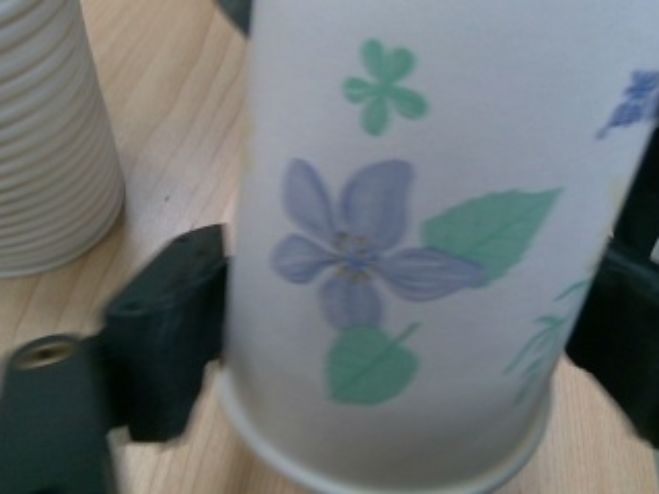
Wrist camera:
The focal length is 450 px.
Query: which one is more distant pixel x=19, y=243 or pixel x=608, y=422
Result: Pixel x=608, y=422
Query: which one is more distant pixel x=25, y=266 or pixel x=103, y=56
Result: Pixel x=103, y=56
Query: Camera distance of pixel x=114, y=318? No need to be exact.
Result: 6 centimeters
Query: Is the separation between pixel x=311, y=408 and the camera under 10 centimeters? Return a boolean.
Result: True
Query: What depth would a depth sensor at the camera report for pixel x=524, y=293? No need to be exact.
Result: 6 centimeters
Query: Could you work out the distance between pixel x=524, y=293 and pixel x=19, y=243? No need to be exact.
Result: 15 centimeters
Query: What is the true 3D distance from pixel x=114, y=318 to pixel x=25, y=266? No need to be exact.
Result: 12 centimeters
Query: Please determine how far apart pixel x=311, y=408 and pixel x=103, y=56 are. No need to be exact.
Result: 21 centimeters
